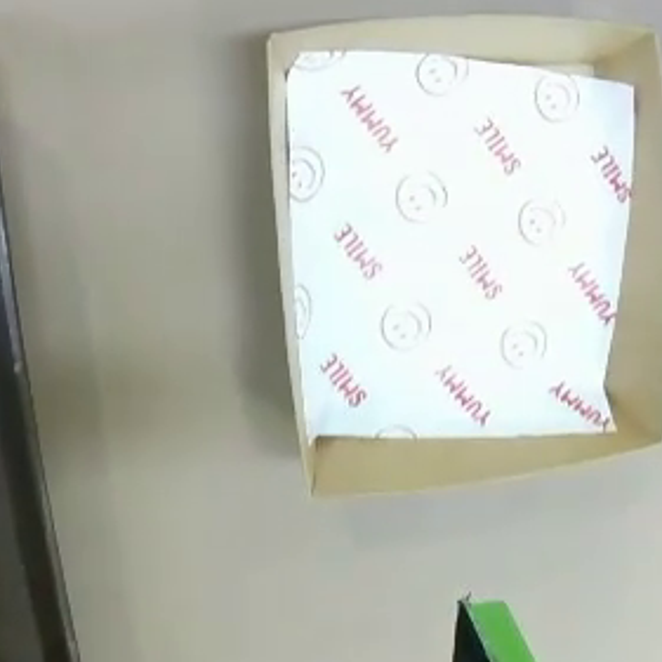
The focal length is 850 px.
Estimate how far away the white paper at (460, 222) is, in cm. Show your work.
True size ≈ 13.3 cm
Edges: (460, 57), (460, 437)
Size in the image = 437 - 57 = 380 px
Depth = focal length * true size / size in the image = 850 * 13.3 / 380 = 29.8 cm
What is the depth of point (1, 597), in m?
0.297
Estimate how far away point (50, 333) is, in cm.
28.1
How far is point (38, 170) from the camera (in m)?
0.268
